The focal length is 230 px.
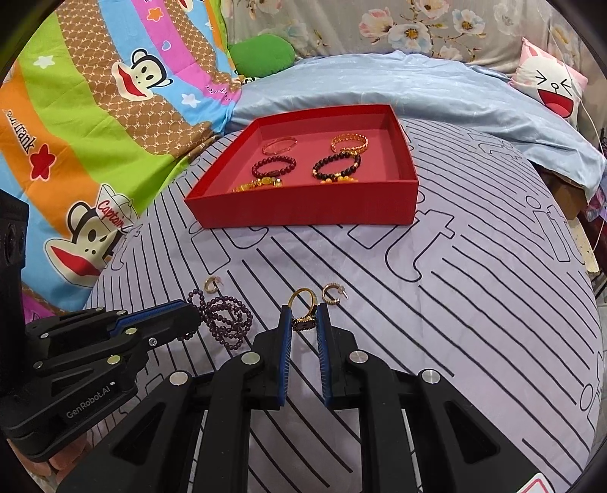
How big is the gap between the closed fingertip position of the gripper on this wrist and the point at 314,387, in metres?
0.057

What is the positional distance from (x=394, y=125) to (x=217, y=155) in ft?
1.108

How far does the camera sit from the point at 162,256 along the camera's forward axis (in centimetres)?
26.4

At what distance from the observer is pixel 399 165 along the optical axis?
0.853ft

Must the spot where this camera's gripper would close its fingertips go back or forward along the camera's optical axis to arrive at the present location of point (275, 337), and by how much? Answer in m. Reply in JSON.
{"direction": "back", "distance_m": 0.035}

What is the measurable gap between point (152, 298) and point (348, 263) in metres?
0.217

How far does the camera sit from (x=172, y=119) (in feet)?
1.500

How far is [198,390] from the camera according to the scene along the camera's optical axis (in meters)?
0.067

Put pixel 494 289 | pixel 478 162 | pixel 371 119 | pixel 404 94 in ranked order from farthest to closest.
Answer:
pixel 404 94 → pixel 371 119 → pixel 478 162 → pixel 494 289

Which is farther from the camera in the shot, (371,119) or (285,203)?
(371,119)

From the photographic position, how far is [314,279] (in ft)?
0.649

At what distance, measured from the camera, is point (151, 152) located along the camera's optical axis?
424mm

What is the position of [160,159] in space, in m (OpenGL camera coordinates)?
(-0.316, 0.210, -0.412)

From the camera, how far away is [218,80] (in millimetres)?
624

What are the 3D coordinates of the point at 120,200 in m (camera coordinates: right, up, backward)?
(-0.363, 0.108, -0.348)

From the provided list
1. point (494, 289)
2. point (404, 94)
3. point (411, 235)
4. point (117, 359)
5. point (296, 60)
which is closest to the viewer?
point (117, 359)

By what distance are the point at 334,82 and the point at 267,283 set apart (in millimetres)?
605

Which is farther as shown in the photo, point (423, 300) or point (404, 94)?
point (404, 94)

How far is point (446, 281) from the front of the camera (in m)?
0.166

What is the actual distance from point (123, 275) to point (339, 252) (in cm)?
29.9

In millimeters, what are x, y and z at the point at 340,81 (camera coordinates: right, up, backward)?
(98, 482, -517)

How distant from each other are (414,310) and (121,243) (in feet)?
1.411

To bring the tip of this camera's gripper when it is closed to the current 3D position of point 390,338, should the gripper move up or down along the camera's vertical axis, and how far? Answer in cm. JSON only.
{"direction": "down", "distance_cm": 2.3}

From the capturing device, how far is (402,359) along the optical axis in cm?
14.1

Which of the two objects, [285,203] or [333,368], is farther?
[285,203]

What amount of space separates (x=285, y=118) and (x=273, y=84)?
0.439 metres

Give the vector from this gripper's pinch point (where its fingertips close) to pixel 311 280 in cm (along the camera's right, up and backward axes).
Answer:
(0.4, 1.6, -6.9)
